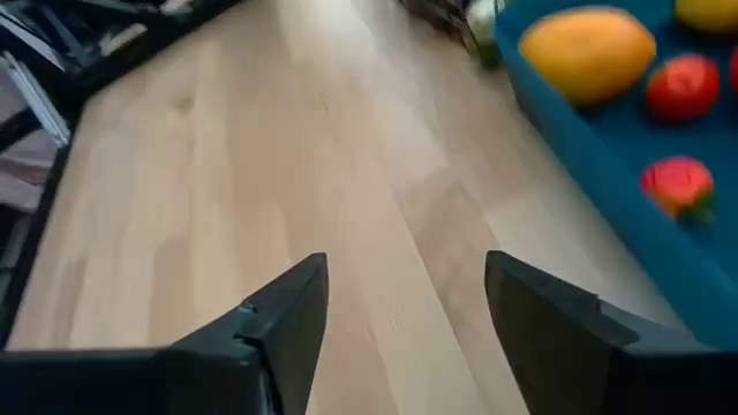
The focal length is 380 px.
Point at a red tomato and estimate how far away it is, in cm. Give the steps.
Location: (683, 92)
Edges: (683, 55), (683, 121)
Size in the image = 121 − 55 = 66 px
Actual size ≈ 3.7 cm
Distance = focal length × actual size ÷ size in the image = 380 × 3.7 ÷ 66 = 21.3 cm
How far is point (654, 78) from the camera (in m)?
0.220
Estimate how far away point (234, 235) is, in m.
0.331
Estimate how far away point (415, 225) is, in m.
0.263
